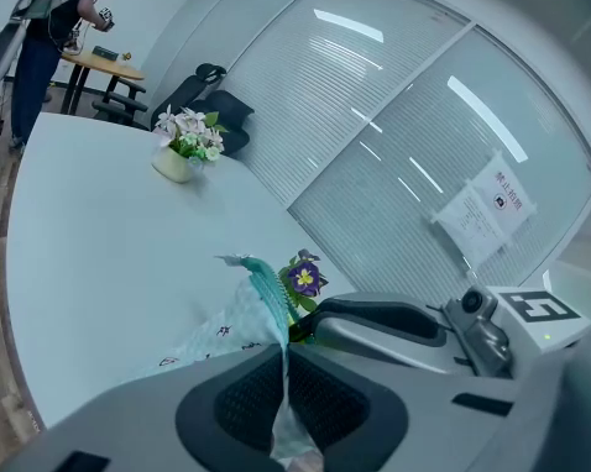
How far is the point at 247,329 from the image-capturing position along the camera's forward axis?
0.121 metres

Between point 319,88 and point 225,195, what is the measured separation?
83.1cm

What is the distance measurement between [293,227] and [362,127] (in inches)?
24.07

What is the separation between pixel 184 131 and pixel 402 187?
2.866ft

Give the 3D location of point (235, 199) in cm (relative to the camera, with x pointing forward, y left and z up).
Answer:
(67.1, 22.1, 13.8)

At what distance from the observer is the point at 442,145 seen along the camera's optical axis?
28.28 inches

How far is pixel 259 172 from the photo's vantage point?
1.062 metres

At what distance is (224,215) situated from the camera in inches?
21.28

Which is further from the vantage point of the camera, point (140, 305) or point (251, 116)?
point (251, 116)

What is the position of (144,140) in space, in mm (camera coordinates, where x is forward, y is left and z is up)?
(504, 516, 349)

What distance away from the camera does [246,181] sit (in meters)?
0.903

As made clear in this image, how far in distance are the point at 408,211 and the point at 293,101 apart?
33.74 inches

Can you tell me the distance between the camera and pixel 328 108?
2.977ft

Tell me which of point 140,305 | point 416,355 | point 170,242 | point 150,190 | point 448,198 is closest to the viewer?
point 416,355

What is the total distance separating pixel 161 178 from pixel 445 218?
1.091m

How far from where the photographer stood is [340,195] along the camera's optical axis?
923 mm

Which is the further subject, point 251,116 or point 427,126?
point 251,116

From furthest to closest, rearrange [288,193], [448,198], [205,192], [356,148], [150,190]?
1. [288,193]
2. [356,148]
3. [448,198]
4. [205,192]
5. [150,190]

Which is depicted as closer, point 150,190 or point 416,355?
point 416,355

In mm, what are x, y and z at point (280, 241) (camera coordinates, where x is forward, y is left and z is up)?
(679, 56, -20)

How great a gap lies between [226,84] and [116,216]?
139.7 cm

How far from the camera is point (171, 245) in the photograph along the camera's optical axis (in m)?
0.325

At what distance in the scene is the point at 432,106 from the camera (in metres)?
0.712
